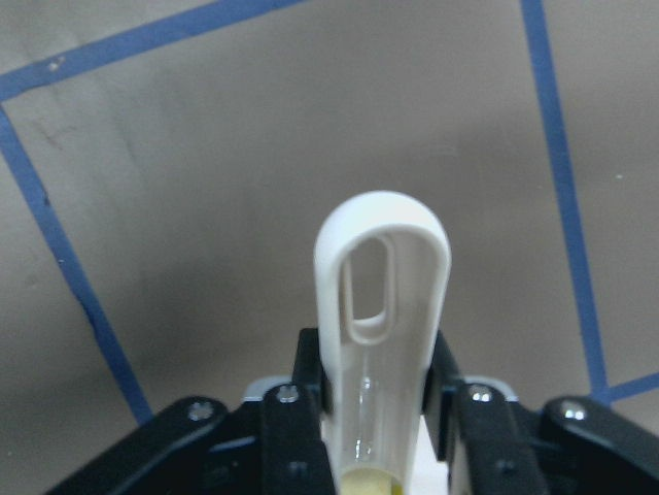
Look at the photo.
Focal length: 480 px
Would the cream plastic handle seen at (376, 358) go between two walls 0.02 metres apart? No.
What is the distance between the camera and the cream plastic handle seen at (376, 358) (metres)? Estimated at 0.154 metres.
